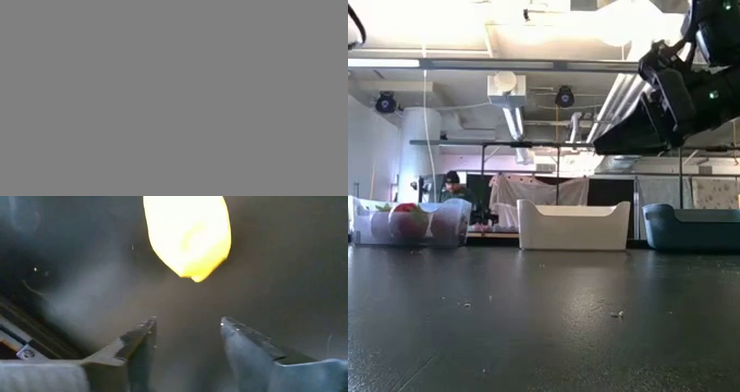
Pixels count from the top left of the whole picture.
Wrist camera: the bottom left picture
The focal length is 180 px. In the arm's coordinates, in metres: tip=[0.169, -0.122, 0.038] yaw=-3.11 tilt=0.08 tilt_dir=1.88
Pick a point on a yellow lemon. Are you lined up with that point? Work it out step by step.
Yellow lemon: pixel (187, 234)
Spot straight below the gripper: (185, 293)
Offset right in the image ≈ -0.003 m
Offset up in the image ≈ 0.053 m
Image right, in the arm's axes = (cos(yaw), sin(yaw)) = (cos(-3.11), sin(-3.11)) = (-1.000, -0.032)
Image up, in the arm's axes = (-sin(yaw), cos(yaw)) = (0.032, -1.000)
Move = offset right × image right + offset up × image up = -0.003 × (-1.000, -0.032) + 0.053 × (0.032, -1.000) = (0.005, -0.053) m
Target = tip + move = (0.169, -0.122) + (0.005, -0.053) = (0.174, -0.175) m
Length of the move = √(0.005² + (-0.053)²) = 0.053 m
Lined up (within 0.02 m)? 0.053 ≥ 0.02, so no
